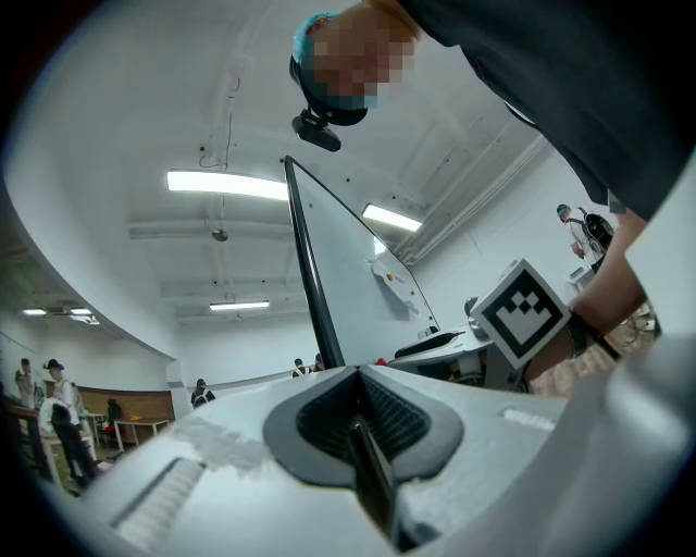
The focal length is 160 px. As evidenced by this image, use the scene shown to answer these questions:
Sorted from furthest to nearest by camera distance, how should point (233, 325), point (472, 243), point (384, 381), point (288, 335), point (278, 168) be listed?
point (288, 335) > point (233, 325) > point (472, 243) > point (278, 168) > point (384, 381)

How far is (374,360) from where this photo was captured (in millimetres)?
207

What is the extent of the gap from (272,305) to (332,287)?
15.832ft

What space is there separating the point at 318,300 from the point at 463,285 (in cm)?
378.3

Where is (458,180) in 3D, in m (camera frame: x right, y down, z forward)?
(2.006, -1.901, 2.459)

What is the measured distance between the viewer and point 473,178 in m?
2.541

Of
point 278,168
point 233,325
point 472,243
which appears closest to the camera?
point 278,168

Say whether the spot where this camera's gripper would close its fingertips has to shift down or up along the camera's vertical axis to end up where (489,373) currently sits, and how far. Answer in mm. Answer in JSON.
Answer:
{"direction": "down", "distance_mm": 34}

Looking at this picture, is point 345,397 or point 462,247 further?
point 462,247

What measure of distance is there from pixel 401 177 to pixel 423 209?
114.1cm

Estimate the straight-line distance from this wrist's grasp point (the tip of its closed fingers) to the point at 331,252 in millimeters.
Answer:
198

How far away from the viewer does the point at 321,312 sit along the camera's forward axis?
0.569ft

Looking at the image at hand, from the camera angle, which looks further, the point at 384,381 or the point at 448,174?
the point at 448,174

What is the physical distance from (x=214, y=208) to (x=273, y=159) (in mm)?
1078

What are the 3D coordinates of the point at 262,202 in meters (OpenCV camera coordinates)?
(-1.315, -1.168, 2.127)

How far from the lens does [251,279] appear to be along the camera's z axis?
10.983ft

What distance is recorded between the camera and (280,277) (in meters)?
3.666

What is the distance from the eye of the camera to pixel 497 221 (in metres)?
2.496

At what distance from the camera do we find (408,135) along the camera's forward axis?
196.3 cm

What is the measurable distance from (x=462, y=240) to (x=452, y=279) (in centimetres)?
86.4

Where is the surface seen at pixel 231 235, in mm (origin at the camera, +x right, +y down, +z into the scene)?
(-1969, -753, 2288)

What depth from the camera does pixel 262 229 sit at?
2.437m

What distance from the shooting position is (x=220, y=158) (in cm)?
107.7

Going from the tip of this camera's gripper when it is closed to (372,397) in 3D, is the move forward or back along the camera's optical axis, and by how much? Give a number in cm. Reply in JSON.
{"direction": "back", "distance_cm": 2.6}

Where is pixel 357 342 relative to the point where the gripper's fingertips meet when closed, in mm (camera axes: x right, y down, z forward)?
(0, 24, 89)

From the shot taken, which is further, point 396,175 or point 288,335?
point 288,335

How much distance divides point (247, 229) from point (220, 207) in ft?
1.818
